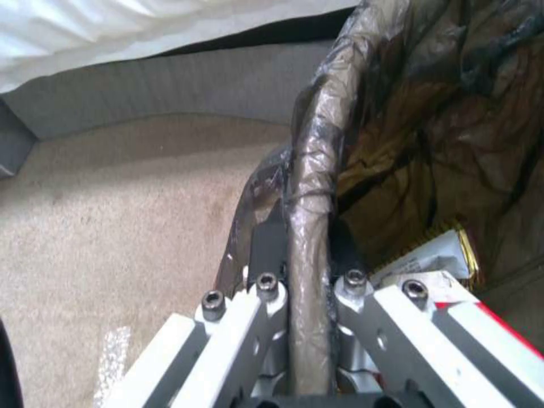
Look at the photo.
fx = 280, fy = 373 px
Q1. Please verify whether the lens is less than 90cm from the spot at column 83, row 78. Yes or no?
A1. Yes.

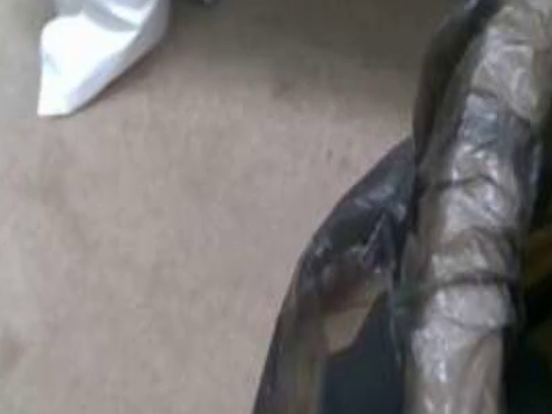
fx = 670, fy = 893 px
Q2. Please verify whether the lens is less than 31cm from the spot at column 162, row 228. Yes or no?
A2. No.

